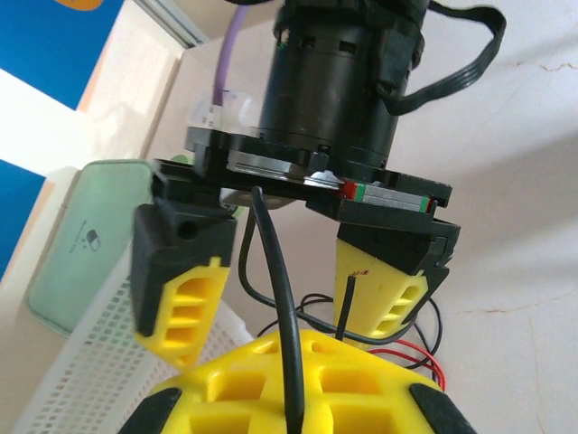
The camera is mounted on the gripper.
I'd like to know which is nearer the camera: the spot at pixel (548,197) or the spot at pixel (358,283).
The spot at pixel (358,283) is in front.
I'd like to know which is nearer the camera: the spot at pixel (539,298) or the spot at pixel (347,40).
The spot at pixel (347,40) is in front.
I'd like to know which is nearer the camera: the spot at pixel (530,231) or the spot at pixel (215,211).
The spot at pixel (215,211) is in front.
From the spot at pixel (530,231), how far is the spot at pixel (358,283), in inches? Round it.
They're about 8 inches apart.
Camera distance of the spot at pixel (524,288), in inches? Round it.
Estimated at 11 inches.
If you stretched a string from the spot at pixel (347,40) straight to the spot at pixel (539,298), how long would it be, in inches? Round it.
Best guess: 11 inches.
